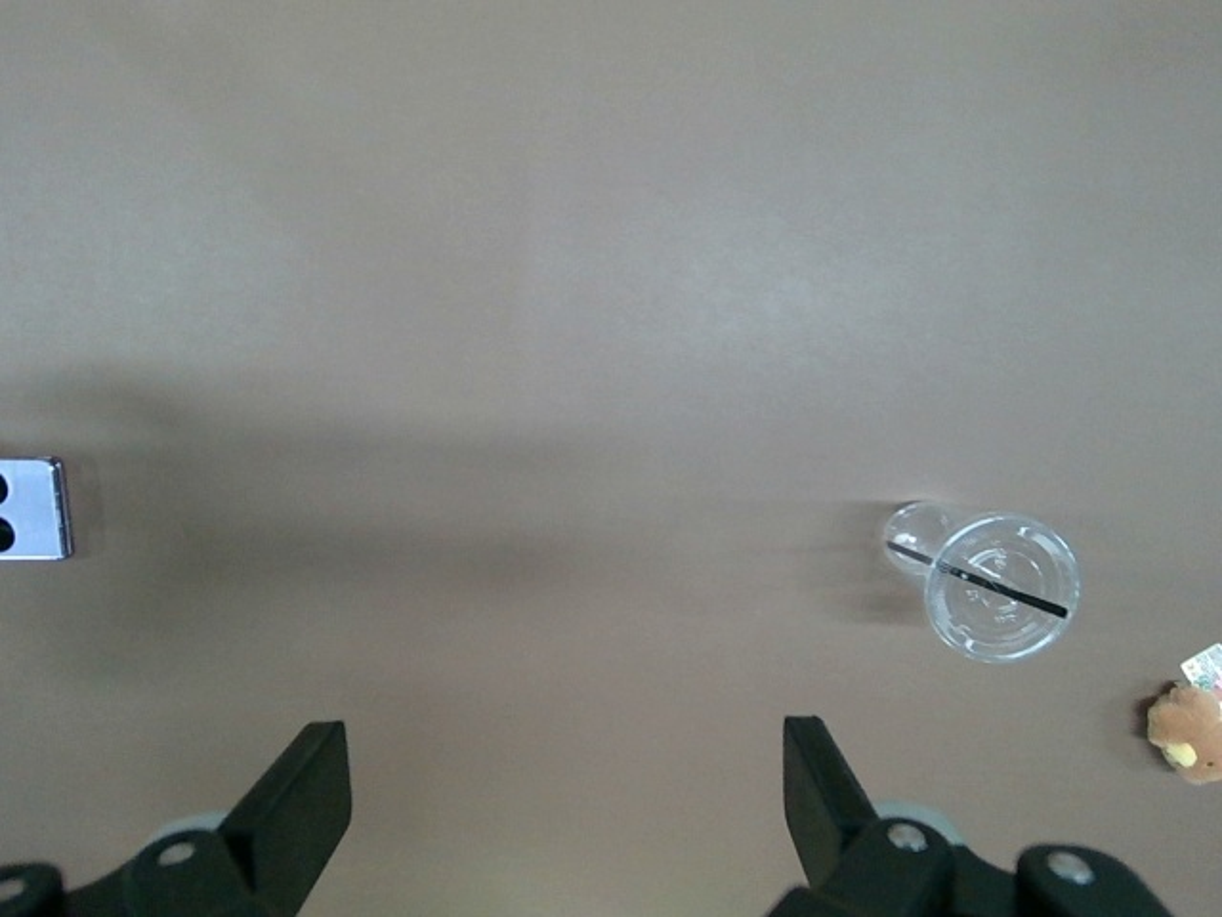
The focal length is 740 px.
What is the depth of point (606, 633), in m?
0.627
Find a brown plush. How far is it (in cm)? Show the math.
Location: (1186, 717)
Edge pixels: (1184, 686), (1184, 778)
Apparent span = 778 − 686 = 92 px
Actual span ≈ 7.6 cm
Distance from the camera = focal length × actual span / apparent span = 740 × 7.6 / 92 = 61.1 cm
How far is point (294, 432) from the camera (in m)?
0.611
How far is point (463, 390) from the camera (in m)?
0.603
